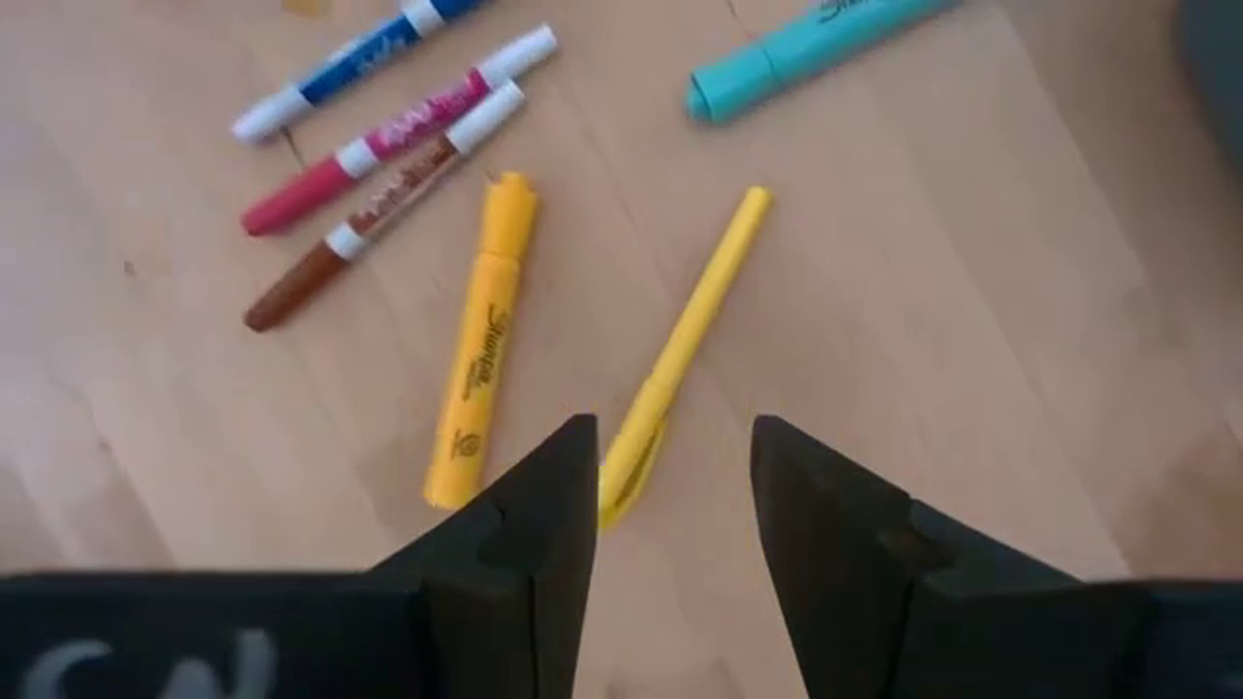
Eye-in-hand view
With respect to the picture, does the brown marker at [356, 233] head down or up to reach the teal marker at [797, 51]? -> up
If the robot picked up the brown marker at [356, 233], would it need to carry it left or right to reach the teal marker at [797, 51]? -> right
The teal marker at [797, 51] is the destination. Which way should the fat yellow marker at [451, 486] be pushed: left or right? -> right
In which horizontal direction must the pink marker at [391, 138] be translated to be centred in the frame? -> right
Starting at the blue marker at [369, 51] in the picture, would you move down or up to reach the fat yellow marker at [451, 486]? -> down
